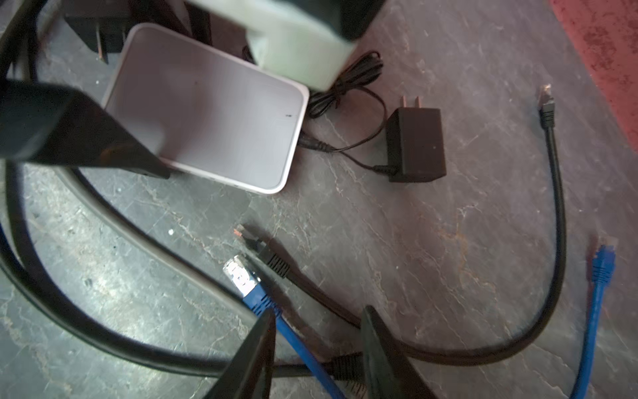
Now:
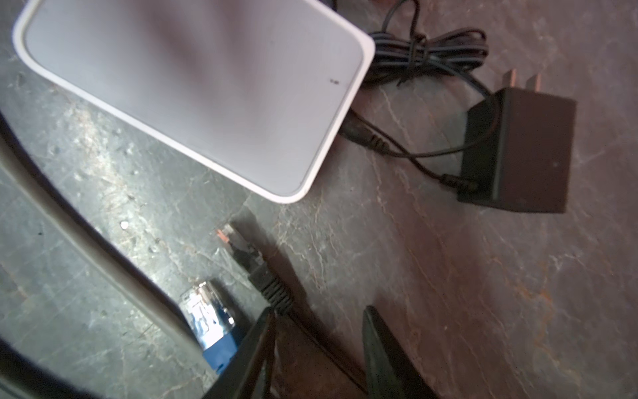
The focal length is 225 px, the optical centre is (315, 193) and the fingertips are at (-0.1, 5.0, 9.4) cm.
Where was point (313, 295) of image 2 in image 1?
[304, 259]
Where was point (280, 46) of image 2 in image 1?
[254, 101]
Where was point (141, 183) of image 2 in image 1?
[178, 202]
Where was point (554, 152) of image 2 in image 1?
[432, 140]
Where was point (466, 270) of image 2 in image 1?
[403, 226]
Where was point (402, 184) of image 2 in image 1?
[351, 176]
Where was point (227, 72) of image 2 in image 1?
[221, 120]
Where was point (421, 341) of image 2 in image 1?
[382, 279]
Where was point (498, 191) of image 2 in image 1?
[405, 169]
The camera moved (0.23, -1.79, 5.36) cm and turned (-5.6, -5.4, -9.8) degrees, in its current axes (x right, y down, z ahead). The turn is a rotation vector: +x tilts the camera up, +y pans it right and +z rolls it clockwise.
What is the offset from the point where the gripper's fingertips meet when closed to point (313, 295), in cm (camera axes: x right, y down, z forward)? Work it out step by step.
Match in image 1: (304, 259)
Lens distortion: small
With the camera's turn undone = (304, 259) rotated by (5.6, 5.4, 9.8) degrees = (316, 235)
Shift in y = 235 − 295 = -60 px
Pixels from centre = 235 − 193 = 42 px
Depth = (focal length × move down − pixels from centre × move ahead) ÷ shift = (225 × (-1.79) − 42 × 5.36) ÷ (-60) = (-402.75 − 225.12) ÷ (-60) = -627.87 ÷ (-60) = 10.5 cm
Right of the camera ≈ -0.1 cm
Down from the camera ≈ 4.4 cm
Offset = (right, down, depth) − fingertips = (-0.1, 4.4, 10.5) − (-0.1, 5.0, 9.4) = (0.0, -0.6, 1.1) cm
If I closed now, would that point be between the fingertips? maybe
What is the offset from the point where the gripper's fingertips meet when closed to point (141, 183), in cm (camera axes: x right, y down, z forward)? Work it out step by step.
Match in image 1: (178, 202)
Lens distortion: small
With the camera's turn undone = (178, 202) rotated by (5.6, 5.4, 9.8) degrees = (207, 160)
Shift in x = 207 − 141 = 66 px
Pixels from centre = 207 − 315 = -108 px
Depth = (focal length × move right − pixels from centre × move ahead) ÷ shift = (225 × 0.23 − (-108) × 5.36) ÷ 66 = (51.75 − (-578.88)) ÷ 66 = 630.63 ÷ 66 = 9.6 cm
Right of the camera = (x − centre x) × depth ÷ focal length = (141 − 315) × 9.6 ÷ 225 = -7.4 cm
Down from the camera = (y − centre y) × depth ÷ focal length = (183 − 193) × 9.6 ÷ 225 = -0.4 cm
Offset = (right, down, depth) − fingertips = (-7.4, -0.4, 9.6) − (-0.1, 5.0, 9.4) = (-7.3, -5.4, 0.2) cm
If I closed now, would that point be between the fingertips? no
